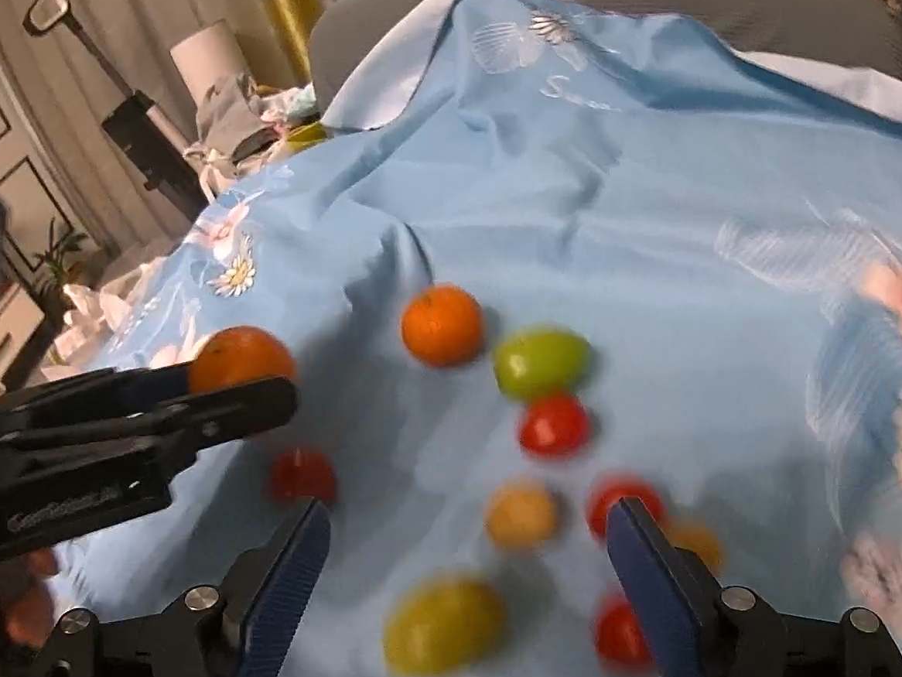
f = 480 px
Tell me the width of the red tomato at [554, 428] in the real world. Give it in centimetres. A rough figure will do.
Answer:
3
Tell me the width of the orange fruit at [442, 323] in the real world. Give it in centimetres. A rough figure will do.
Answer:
4
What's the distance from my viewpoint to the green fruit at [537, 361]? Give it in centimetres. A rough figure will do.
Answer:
20
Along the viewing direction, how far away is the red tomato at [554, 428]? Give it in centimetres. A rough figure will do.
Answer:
18
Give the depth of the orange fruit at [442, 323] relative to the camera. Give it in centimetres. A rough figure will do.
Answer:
22
